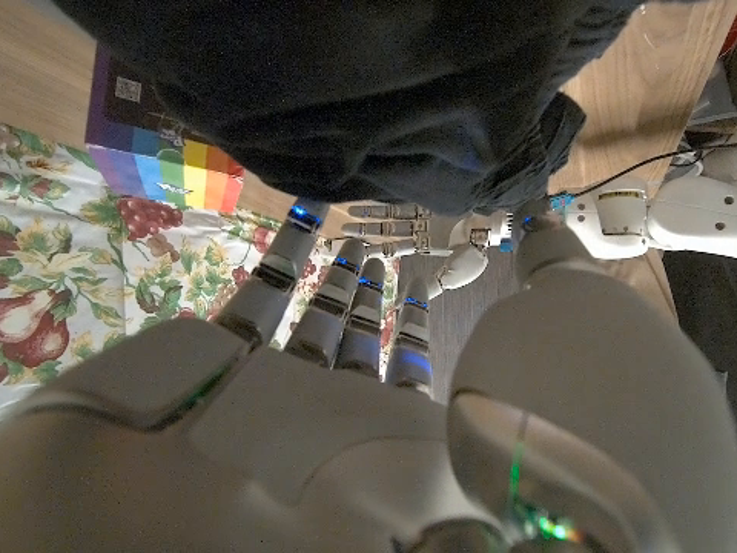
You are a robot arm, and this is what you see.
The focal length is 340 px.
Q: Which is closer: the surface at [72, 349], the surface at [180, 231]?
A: surface at [72, 349]
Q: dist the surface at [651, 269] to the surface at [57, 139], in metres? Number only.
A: 1.527
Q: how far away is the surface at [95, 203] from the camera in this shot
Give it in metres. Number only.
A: 0.533
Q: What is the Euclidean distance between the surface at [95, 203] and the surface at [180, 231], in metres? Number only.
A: 0.106
